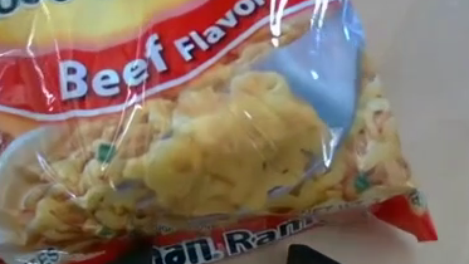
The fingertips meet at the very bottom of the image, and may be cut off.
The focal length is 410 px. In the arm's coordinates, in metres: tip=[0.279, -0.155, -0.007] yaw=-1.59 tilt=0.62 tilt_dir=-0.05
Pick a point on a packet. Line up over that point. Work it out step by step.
Packet: pixel (118, 101)
Where the gripper would land: (217, 259)
Error right in the picture ≈ -0.025 m
Error up in the picture ≈ 0.034 m
Picture right, in the arm's axes = (cos(yaw), sin(yaw)) = (cos(-1.59), sin(-1.59)) = (-0.019, -1.000)
Picture up, in the arm's axes = (-sin(yaw), cos(yaw)) = (1.000, -0.019)
Move = error right × picture right + error up × picture up = -0.025 × (-0.019, -1.000) + 0.034 × (1.000, -0.019) = (0.034, 0.024) m
Goal = tip + move = (0.279, -0.155) + (0.034, 0.024) = (0.313, -0.131) m
Length of the move = √(0.034² + 0.024²) = 0.042 m
Lined up to begin with (within 0.02 m)? 0.042 ≥ 0.02, so no
